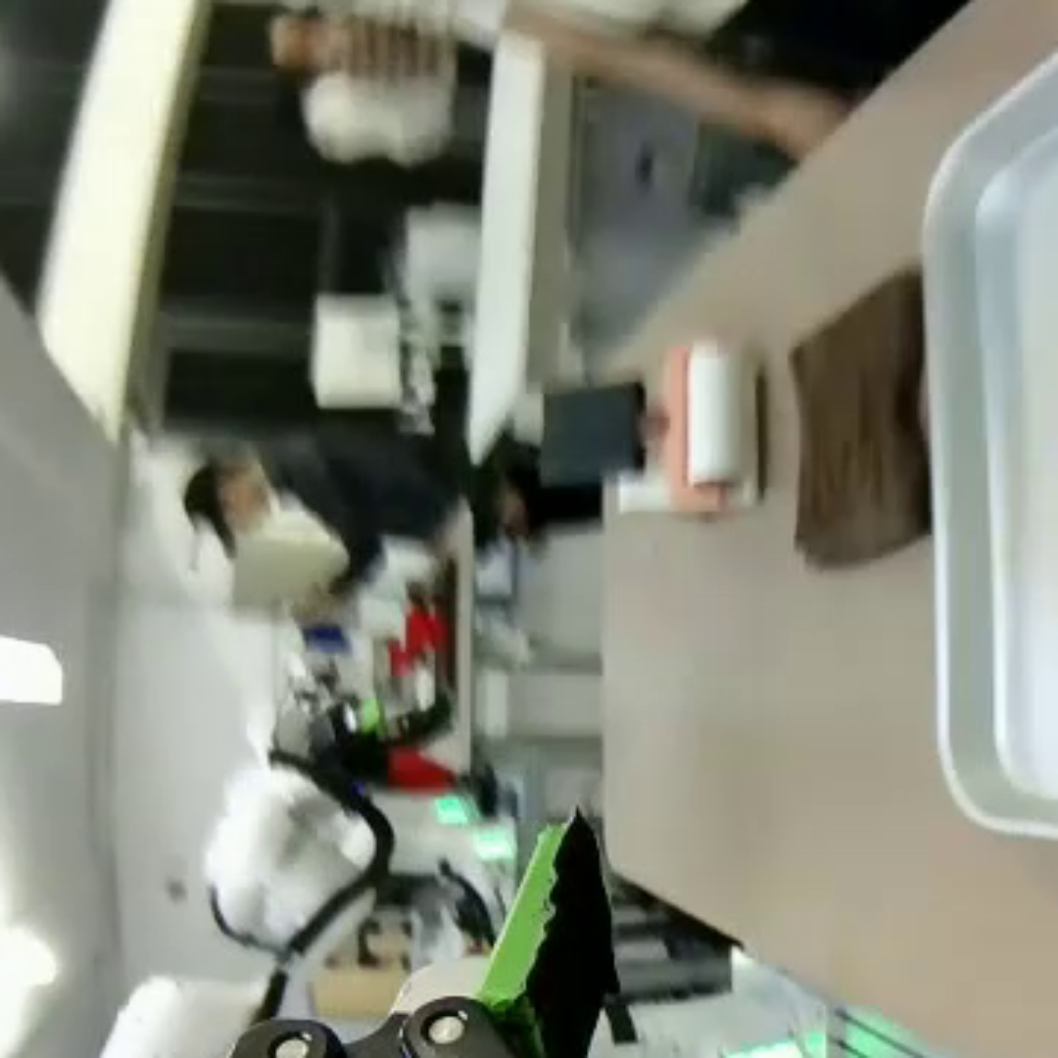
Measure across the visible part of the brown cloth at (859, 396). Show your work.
Actual span ≈ 16.4 cm
Endpoints: (856, 302), (865, 558)
Span in the image = √((865 - 856)² + (558 - 302)²) = 256 px
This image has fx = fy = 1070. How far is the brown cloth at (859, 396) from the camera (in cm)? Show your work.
Distance = focal length · actual span / span in the image = 1070 · 16.4 / 256 = 68.5 cm
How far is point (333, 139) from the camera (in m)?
4.914
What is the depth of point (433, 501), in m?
2.779
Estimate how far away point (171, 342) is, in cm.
583.4
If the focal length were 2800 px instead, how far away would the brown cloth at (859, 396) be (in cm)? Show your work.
Distance = focal length · actual span / span in the image = 2800 · 16.4 / 256 = 179.4 cm
